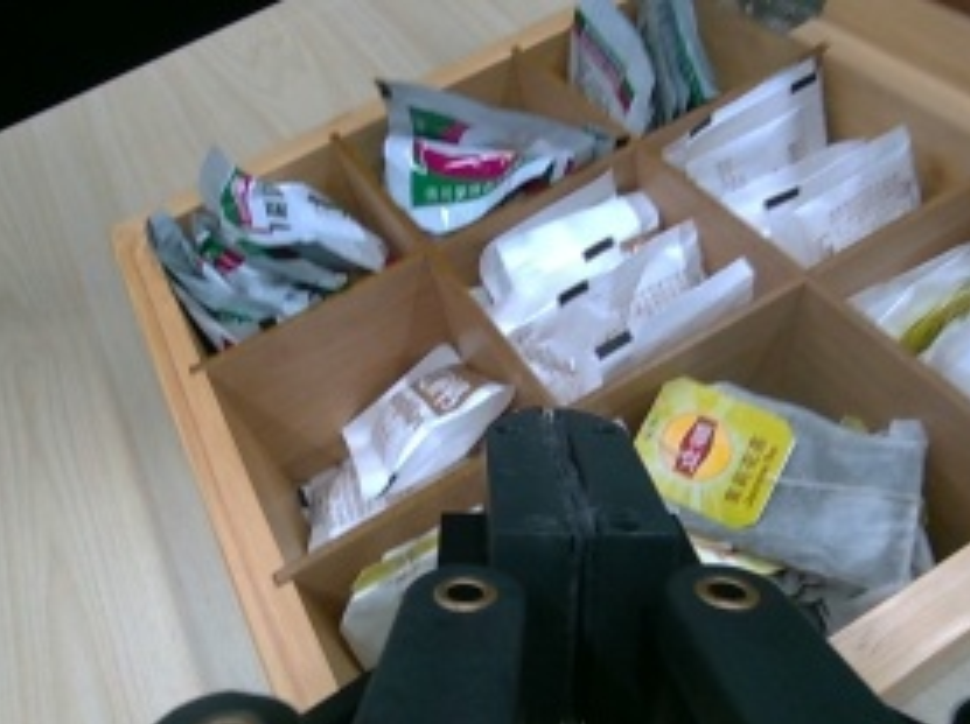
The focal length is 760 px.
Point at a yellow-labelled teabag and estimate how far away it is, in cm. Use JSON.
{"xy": [765, 473], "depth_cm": 17.0}
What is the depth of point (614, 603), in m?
0.08
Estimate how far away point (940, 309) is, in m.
0.18
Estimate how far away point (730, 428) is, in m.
0.17
